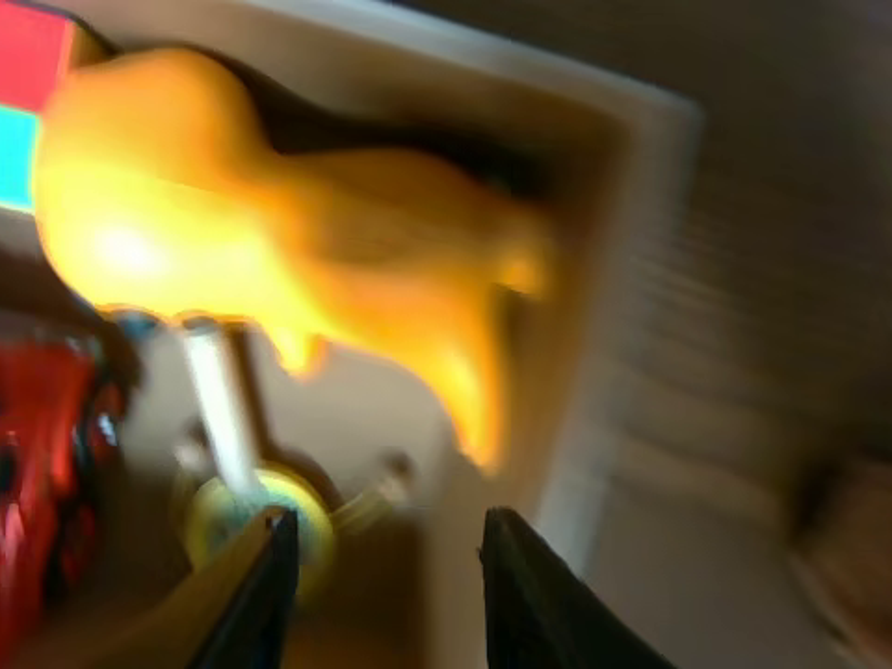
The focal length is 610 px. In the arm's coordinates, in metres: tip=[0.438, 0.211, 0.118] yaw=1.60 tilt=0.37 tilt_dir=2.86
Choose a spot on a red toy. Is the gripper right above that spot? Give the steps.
Red toy: at (30, 381)
Going straight down, the gripper lands at: (347, 401)
Offset right in the picture: about -0.090 m
Offset up in the picture: about 0.016 m
Picture right, in the arm's axes = (cos(yaw), sin(yaw)) = (cos(1.60), sin(1.60)) = (-0.029, 1.000)
Picture up, in the arm's axes = (-sin(yaw), cos(yaw)) = (-1.000, -0.029)
Move = offset right * picture right + offset up * picture up = -0.090 * (-0.029, 1.000) + 0.016 * (-1.000, -0.029) = (-0.013, -0.090) m
New position = tip + move = (0.438, 0.211) + (-0.013, -0.090) = (0.425, 0.121) m
Distance to move = sqrt((-0.013)^2 + (-0.090)^2) = 0.091 m
Lined up (within 0.02 m)? 0.091 >= 0.02, so no
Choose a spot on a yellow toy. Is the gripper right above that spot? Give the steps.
Yellow toy: at (344, 248)
Going straight down, the gripper lands at: (347, 401)
Offset right in the picture: about -0.005 m
Offset up in the picture: about 0.051 m
Picture right, in the arm's axes = (cos(yaw), sin(yaw)) = (cos(1.60), sin(1.60)) = (-0.029, 1.000)
Picture up, in the arm's axes = (-sin(yaw), cos(yaw)) = (-1.000, -0.029)
Move = offset right * picture right + offset up * picture up = -0.005 * (-0.029, 1.000) + 0.051 * (-1.000, -0.029) = (-0.051, -0.006) m
New position = tip + move = (0.438, 0.211) + (-0.051, -0.006) = (0.387, 0.205) m
Distance to move = sqrt((-0.051)^2 + (-0.006)^2) = 0.051 m
Lined up (within 0.02 m)? 0.051 >= 0.02, so no
